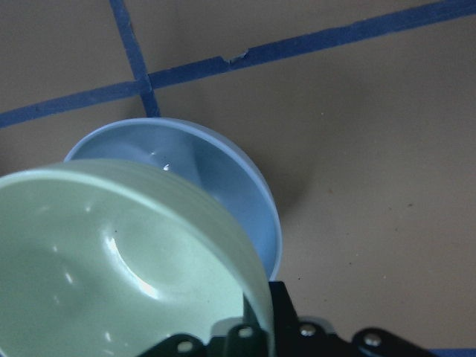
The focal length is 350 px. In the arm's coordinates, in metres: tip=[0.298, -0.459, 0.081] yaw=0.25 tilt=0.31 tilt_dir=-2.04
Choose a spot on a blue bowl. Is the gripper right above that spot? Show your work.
Blue bowl: pixel (184, 148)
Where the gripper would land: (282, 219)
Gap right in the image ≈ -0.058 m
Gap up in the image ≈ 0.056 m
Image right, in the arm's axes = (cos(yaw), sin(yaw)) = (cos(0.25), sin(0.25)) = (0.969, 0.247)
Image up, in the arm's axes = (-sin(yaw), cos(yaw)) = (-0.247, 0.969)
Move = gap right × image right + gap up × image up = -0.058 × (0.969, 0.247) + 0.056 × (-0.247, 0.969) = (-0.070, 0.040) m
New position = tip + move = (0.298, -0.459) + (-0.070, 0.040) = (0.228, -0.419) m
Length of the move = √((-0.070)² + 0.040²) = 0.081 m
Lined up (within 0.02 m)? 0.081 ≥ 0.02, so no
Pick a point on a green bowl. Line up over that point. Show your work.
Green bowl: pixel (123, 258)
Where the gripper would land: (282, 219)
Gap right in the image ≈ -0.081 m
Gap up in the image ≈ 0.004 m
Image right, in the arm's axes = (cos(yaw), sin(yaw)) = (cos(0.25), sin(0.25)) = (0.969, 0.247)
Image up, in the arm's axes = (-sin(yaw), cos(yaw)) = (-0.247, 0.969)
Move = gap right × image right + gap up × image up = -0.081 × (0.969, 0.247) + 0.004 × (-0.247, 0.969) = (-0.079, -0.016) m
New position = tip + move = (0.298, -0.459) + (-0.079, -0.016) = (0.219, -0.475) m
Length of the move = √((-0.079)² + (-0.016)²) = 0.081 m
Lined up before moving (within 0.02 m)? 0.081 ≥ 0.02, so no
